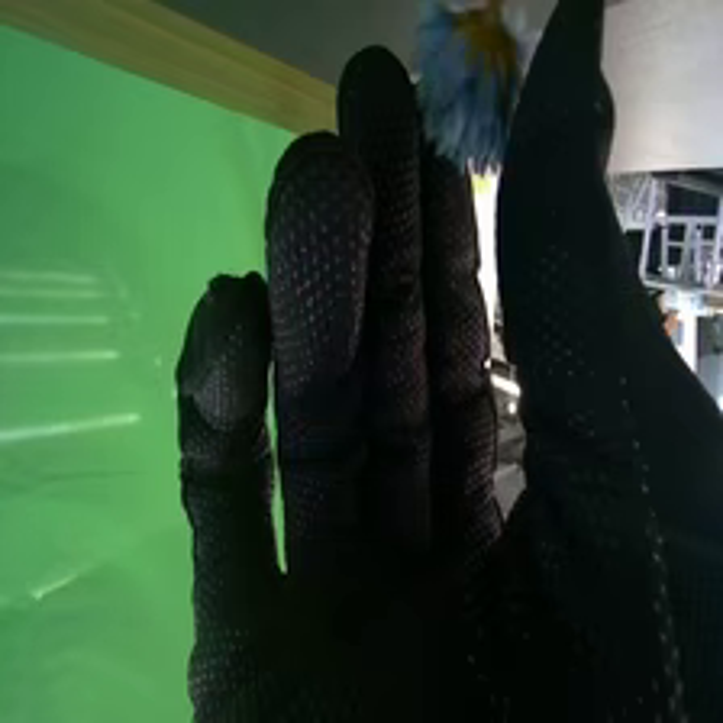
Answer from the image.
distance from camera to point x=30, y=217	845 mm
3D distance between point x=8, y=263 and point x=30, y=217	74 mm
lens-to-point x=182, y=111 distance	1009 mm
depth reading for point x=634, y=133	244 mm
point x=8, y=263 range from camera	834 mm
